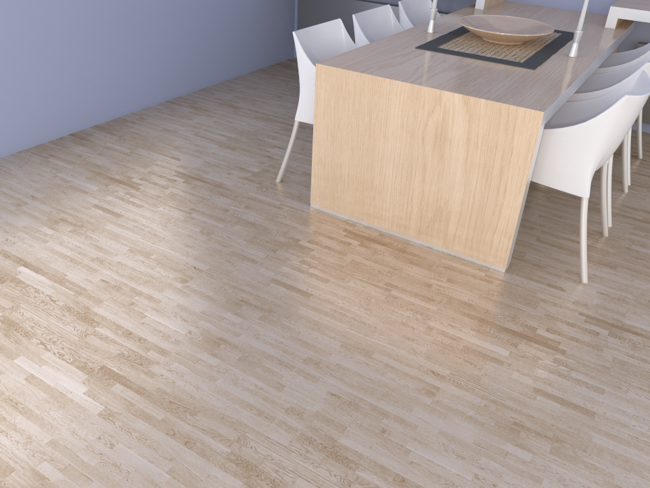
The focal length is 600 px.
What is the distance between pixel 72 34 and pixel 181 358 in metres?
2.37

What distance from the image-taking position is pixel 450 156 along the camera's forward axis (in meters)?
2.50

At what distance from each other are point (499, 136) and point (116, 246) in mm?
1675

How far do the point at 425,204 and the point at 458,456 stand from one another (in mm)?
1206

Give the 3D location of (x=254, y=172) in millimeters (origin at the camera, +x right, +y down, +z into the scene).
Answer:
(-393, -400, 3340)

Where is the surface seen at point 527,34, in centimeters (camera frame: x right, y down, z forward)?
(100, -103, 297)

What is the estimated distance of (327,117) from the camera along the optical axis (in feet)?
8.98

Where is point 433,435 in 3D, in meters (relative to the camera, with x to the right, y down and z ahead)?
(0.33, 0.58, 1.82)

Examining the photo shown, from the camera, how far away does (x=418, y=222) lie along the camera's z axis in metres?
2.72

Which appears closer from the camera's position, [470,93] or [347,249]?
[470,93]

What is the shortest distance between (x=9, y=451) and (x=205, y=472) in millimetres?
561

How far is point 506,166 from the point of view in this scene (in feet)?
7.83

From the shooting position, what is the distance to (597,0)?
4014mm

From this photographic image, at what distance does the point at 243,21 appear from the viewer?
473 cm

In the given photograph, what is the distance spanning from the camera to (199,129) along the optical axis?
12.6 feet

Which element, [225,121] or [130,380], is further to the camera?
[225,121]

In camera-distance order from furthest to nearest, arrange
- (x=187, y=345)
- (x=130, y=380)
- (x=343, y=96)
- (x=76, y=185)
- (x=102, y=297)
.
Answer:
(x=76, y=185), (x=343, y=96), (x=102, y=297), (x=187, y=345), (x=130, y=380)

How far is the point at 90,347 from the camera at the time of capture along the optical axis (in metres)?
2.07

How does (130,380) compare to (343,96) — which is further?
(343,96)

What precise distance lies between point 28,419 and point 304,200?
1.69 meters

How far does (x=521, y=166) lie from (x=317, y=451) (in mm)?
1346

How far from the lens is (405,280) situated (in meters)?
2.51

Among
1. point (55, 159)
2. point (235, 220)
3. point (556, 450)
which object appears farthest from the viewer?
point (55, 159)
